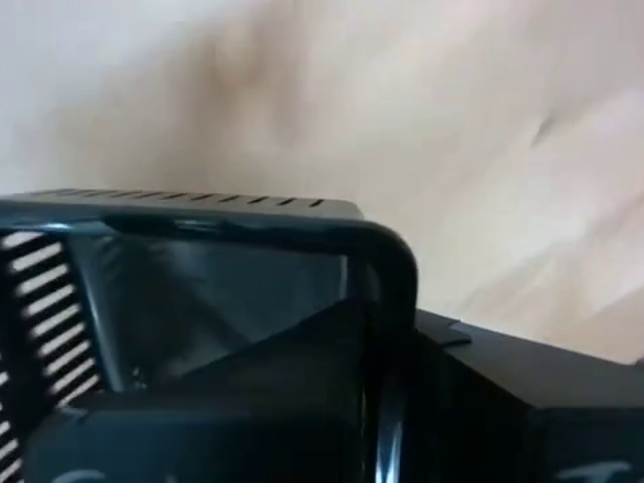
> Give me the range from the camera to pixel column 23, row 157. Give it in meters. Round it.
0.15 meters
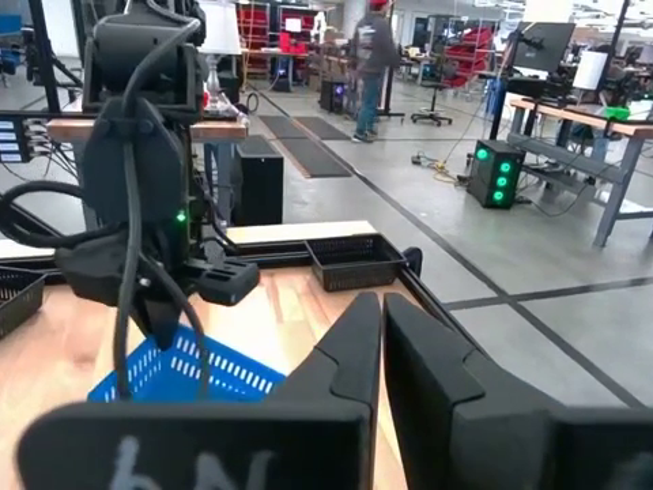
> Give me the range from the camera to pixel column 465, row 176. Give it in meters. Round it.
4.39 meters
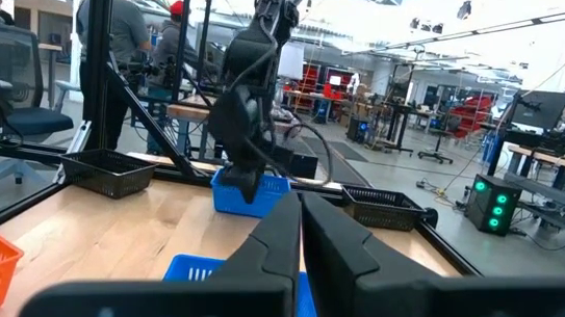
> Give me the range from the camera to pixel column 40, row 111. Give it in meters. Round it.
2.30 meters
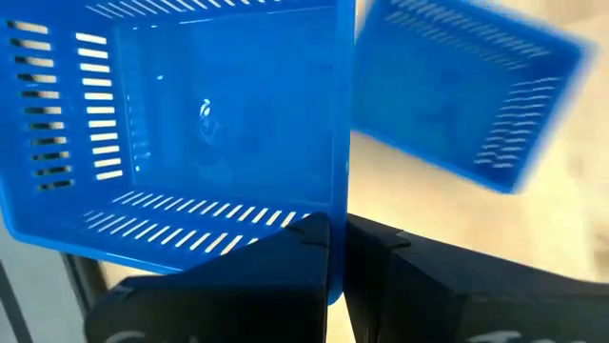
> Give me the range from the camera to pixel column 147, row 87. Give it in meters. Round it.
0.20 meters
